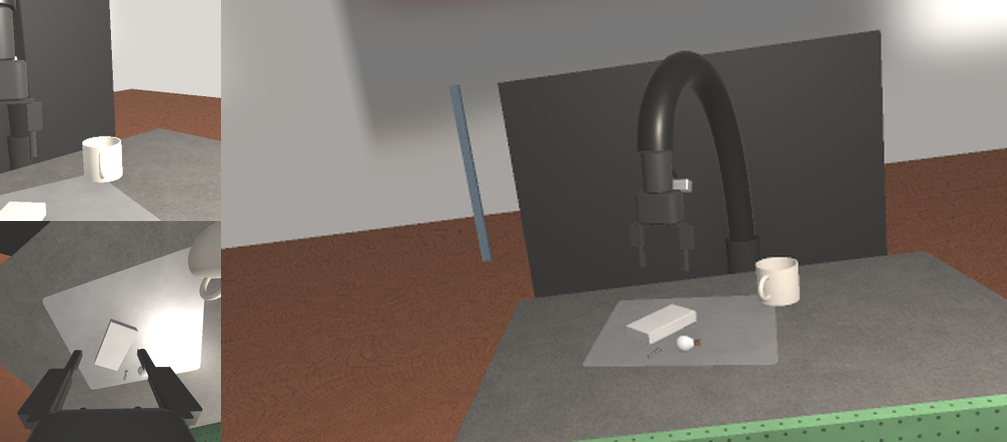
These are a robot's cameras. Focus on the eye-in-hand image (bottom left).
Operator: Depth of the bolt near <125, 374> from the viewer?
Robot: 315 mm
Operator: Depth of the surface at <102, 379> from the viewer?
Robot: 336 mm
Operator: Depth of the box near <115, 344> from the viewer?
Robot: 254 mm
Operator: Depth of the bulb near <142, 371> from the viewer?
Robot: 285 mm
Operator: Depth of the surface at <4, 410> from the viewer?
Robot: 1512 mm
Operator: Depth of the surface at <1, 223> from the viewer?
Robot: 396 mm
